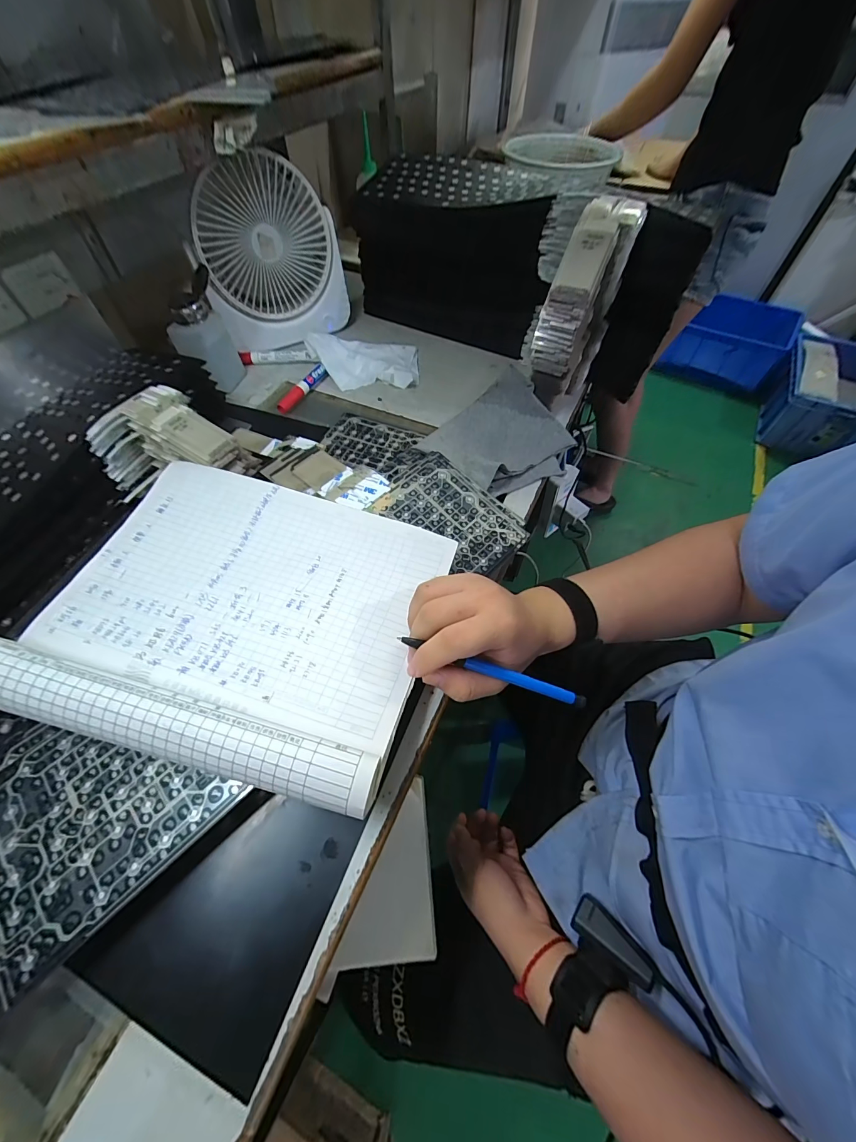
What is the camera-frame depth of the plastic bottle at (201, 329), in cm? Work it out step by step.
Edges: (193, 272), (237, 387)
True size parallel to the image plane ≈ 15.8 cm
Apparent size = sqrt((237 - 193)^2 + (387 - 272)^2) = 123 px
Focal length ≈ 380 px
Depth = focal length * true size / apparent size = 380 * 15.8 / 123 = 48.8 cm
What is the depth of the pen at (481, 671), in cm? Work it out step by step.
Edges: (399, 639), (586, 703)
True size parallel to the image plane ≈ 13.8 cm
Apparent size = sqrt((586 - 399)^2 + (703 - 639)^2) = 198 px
Depth = focal length * true size / apparent size = 380 * 13.8 / 198 = 26.5 cm
